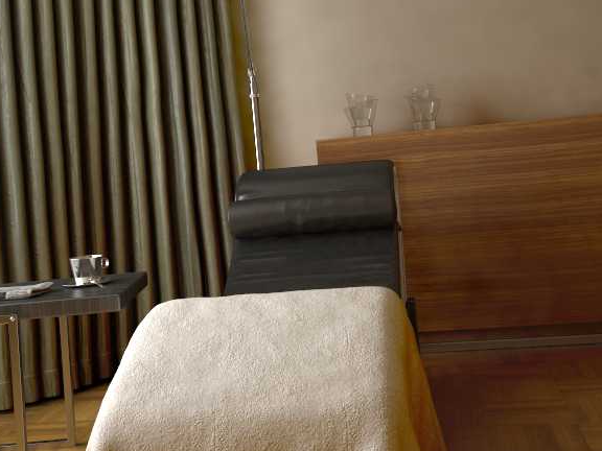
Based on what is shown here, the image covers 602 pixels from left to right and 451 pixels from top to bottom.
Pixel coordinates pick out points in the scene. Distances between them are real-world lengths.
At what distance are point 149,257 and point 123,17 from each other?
102 cm

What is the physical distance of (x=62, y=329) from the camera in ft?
9.76

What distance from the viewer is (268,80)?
4.31 m

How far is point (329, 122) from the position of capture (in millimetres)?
4287

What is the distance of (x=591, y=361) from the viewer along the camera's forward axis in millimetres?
3519

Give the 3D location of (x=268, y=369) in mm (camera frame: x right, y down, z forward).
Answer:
(-68, 287, 1948)

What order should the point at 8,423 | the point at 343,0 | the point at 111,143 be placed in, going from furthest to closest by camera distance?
the point at 343,0
the point at 111,143
the point at 8,423

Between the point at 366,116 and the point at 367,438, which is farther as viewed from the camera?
the point at 366,116

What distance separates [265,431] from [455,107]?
2671 mm

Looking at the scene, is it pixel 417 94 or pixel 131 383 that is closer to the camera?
pixel 131 383

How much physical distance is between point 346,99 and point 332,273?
118cm

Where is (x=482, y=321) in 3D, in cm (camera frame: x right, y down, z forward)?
(73, 37, 384)

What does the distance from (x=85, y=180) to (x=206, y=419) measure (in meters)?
2.12

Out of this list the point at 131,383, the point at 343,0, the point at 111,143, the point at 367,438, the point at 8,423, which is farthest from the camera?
the point at 343,0

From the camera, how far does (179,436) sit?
72.6 inches

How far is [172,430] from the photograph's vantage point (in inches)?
72.9

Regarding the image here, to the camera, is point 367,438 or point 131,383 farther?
point 131,383

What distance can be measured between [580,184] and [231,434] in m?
2.35

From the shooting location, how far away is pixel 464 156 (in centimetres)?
379

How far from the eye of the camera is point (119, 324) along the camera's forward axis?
389 cm

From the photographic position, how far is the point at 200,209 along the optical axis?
4.01m

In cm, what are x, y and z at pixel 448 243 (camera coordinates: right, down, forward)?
(60, 7, 383)

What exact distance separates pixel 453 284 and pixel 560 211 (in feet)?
1.71
